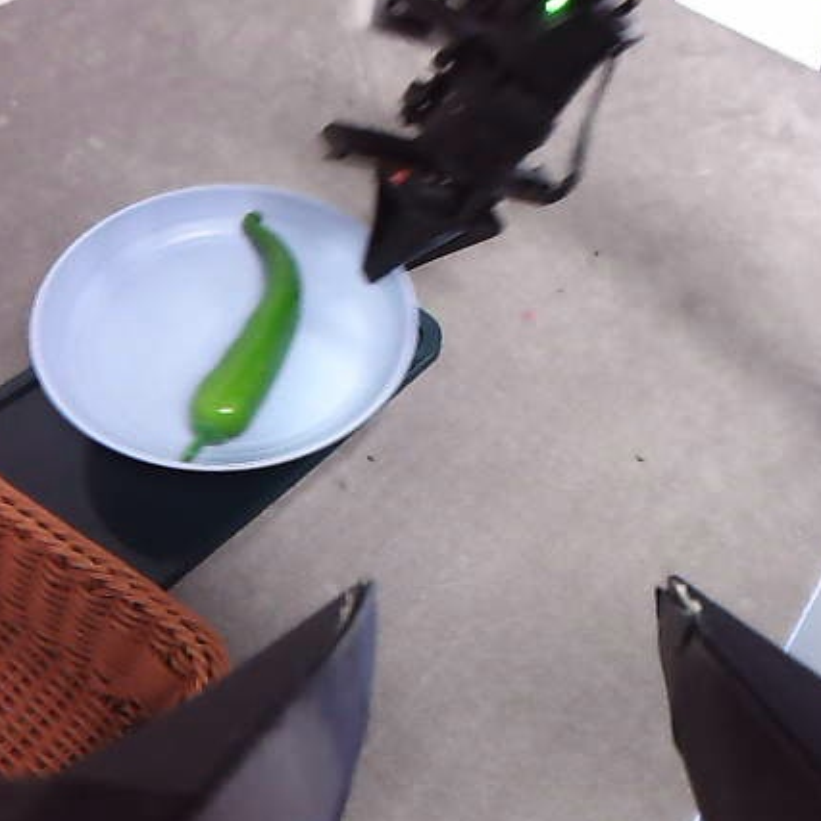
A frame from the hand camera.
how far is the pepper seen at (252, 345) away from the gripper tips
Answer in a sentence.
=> The gap is 41.9 cm.
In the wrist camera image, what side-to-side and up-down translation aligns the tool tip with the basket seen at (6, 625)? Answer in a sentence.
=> It needs 25.0 cm left and 16.7 cm down.
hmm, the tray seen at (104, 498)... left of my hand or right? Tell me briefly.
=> Left, no doubt.
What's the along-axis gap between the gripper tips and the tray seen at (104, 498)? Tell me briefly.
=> 31.2 cm ahead.
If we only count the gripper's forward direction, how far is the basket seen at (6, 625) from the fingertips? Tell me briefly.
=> Something like 25.2 cm.
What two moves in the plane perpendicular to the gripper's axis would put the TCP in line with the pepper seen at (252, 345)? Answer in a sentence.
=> The gripper should go 15.7 cm left and 6.0 cm down.
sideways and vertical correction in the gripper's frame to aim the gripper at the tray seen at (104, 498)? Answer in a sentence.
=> The in-plane displacement from the gripper axis to the tray seen at (104, 498) amounts to 22.2 cm left and 12.6 cm down.
